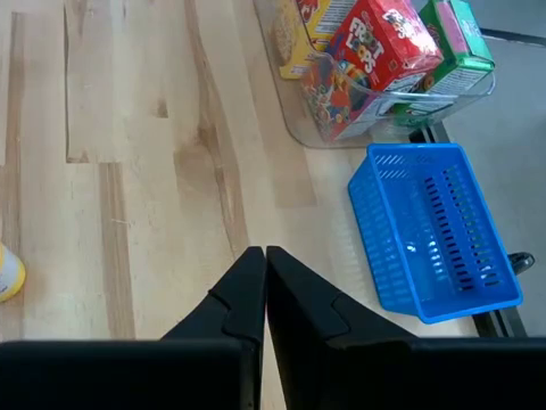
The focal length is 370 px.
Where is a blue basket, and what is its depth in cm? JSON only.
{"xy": [445, 279], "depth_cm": 36.2}
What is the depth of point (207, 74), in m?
0.375
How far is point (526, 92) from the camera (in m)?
2.061
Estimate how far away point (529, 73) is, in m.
2.137
